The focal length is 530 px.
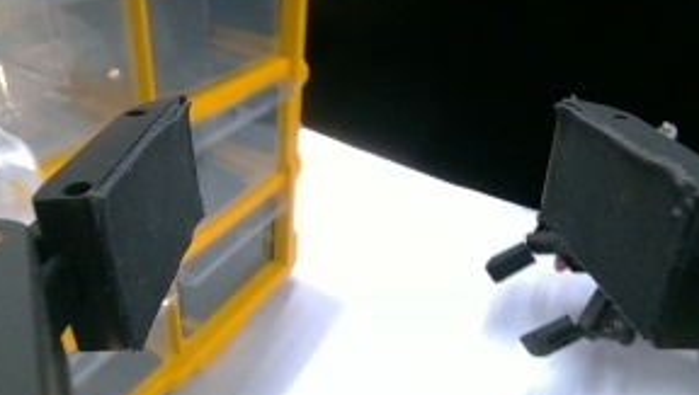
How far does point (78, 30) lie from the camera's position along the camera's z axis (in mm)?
221

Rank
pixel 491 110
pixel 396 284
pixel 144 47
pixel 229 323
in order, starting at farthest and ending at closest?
pixel 491 110, pixel 396 284, pixel 229 323, pixel 144 47

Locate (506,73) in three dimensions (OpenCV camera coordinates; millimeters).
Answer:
(283, -225, 950)

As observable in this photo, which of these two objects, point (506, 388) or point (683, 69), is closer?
point (506, 388)

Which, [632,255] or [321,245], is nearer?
[632,255]

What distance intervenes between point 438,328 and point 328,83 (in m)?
0.785

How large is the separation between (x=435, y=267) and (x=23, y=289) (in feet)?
1.584

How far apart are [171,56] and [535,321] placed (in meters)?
0.382

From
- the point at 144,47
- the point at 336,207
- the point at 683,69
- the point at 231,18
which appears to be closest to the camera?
the point at 144,47

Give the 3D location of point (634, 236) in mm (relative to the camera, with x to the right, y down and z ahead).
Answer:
(49, 7, 90)

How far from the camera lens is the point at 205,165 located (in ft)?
1.080

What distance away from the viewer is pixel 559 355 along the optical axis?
45.3cm

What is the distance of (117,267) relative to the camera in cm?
8.1

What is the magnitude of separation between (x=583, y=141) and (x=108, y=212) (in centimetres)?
8.7

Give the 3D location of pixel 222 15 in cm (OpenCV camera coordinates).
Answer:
(-7.3, -10.5, 29.8)

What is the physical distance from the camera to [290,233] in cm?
45.8

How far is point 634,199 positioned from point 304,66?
31.2 cm

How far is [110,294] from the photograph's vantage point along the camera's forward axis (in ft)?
0.267

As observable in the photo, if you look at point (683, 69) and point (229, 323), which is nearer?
point (229, 323)

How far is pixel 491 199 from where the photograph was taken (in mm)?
638

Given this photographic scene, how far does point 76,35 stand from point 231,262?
227 mm

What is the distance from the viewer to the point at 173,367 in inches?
14.63

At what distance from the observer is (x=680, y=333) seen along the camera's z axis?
0.087 meters
